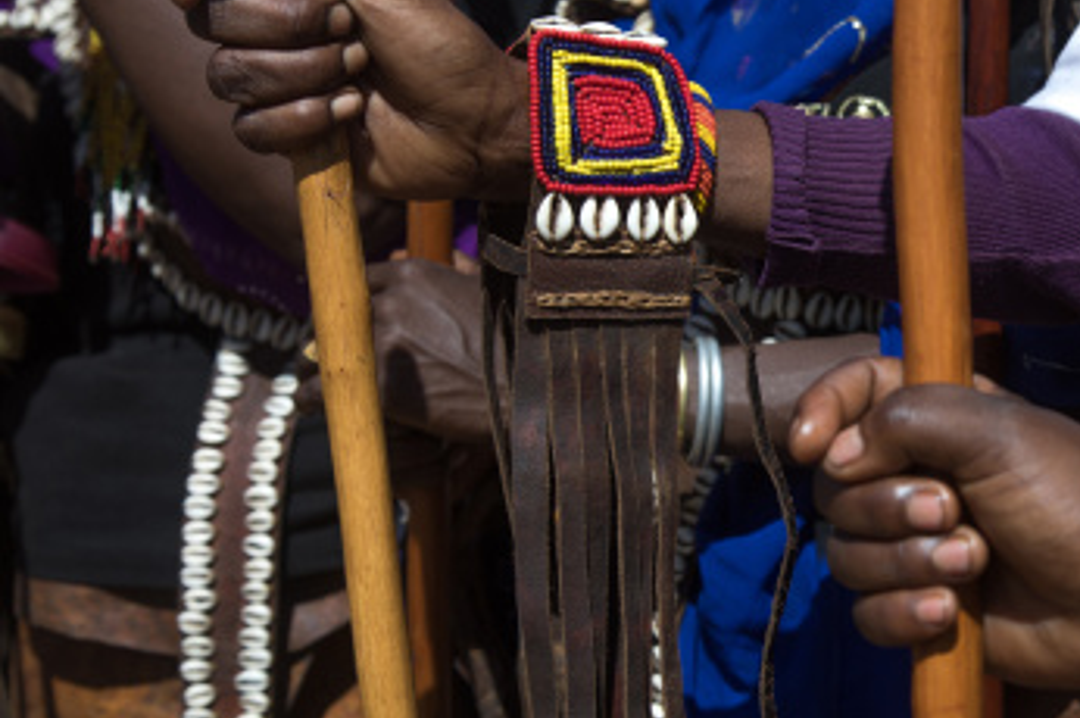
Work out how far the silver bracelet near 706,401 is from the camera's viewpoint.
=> 107.7 cm
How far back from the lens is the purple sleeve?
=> 101.3 cm
